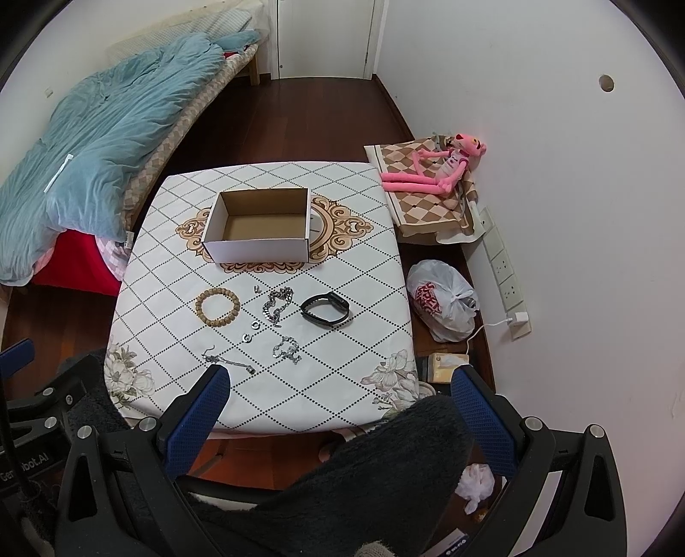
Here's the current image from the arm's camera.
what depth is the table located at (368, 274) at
roughly 46.8 cm

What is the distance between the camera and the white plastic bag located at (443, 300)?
roughly 75.8 cm

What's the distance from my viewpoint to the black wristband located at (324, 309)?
roughly 43.4 cm

